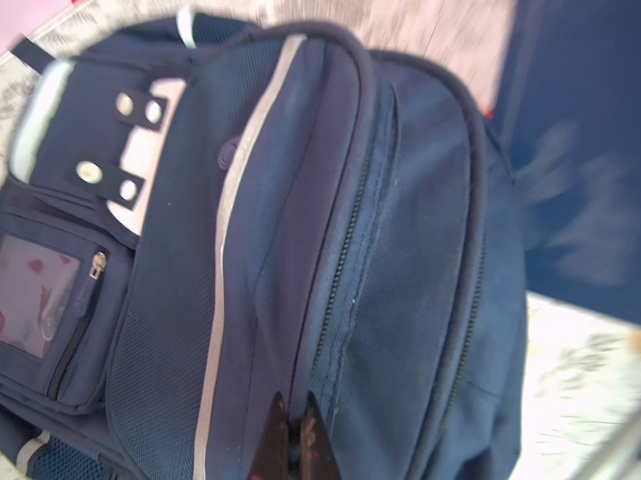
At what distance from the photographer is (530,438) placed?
0.878 ft

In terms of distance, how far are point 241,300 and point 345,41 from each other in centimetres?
11.5

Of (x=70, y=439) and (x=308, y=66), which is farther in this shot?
(x=70, y=439)

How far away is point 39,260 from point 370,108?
0.928 ft

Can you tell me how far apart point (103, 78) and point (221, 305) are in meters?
0.242

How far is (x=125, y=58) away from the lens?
0.772ft

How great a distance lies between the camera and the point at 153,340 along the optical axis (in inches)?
6.54

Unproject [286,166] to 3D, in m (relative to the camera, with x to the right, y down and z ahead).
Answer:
(-0.015, -0.029, 0.116)

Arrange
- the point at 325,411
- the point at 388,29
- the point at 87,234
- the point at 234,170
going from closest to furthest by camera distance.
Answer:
1. the point at 325,411
2. the point at 234,170
3. the point at 87,234
4. the point at 388,29

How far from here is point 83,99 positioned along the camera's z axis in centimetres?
23.0

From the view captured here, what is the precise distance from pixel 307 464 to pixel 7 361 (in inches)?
11.23

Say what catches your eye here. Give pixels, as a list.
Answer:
- zip [340, 265]

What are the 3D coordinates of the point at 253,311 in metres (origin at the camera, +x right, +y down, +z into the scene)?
(-0.032, 0.032, 0.124)

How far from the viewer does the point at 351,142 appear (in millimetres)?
93

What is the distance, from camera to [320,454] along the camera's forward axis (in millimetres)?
68

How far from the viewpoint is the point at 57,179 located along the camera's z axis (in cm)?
21.4

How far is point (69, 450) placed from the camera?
0.618 feet

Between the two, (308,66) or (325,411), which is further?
(308,66)
